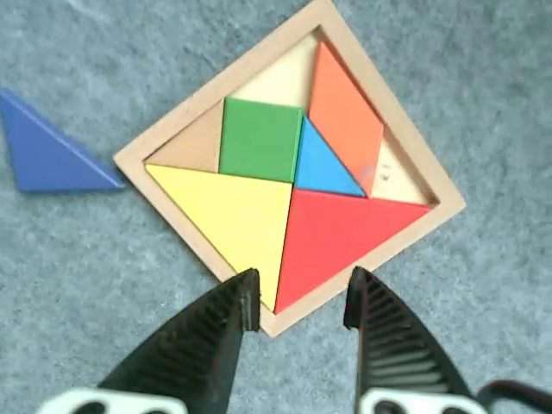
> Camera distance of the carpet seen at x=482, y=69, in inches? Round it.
7 in.
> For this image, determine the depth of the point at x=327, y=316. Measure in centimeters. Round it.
21 cm.
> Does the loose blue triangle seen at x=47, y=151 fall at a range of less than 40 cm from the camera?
Yes.
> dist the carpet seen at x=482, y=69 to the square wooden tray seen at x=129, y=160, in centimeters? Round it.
17 cm.
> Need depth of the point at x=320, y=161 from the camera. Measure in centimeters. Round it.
18 cm.
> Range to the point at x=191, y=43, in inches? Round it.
7 in.
